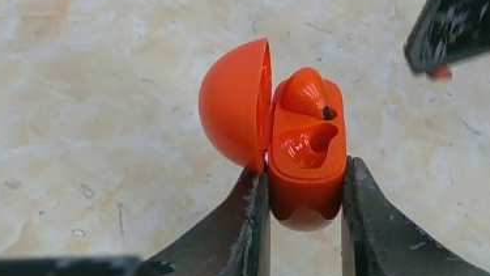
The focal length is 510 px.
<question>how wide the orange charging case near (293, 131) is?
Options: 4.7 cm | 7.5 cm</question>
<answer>4.7 cm</answer>
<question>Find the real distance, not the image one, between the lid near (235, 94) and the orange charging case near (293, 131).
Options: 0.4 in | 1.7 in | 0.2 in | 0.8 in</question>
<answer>0.8 in</answer>
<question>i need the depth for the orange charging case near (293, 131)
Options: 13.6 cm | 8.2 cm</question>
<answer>13.6 cm</answer>
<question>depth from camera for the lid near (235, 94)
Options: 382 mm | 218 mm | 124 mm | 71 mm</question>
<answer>124 mm</answer>
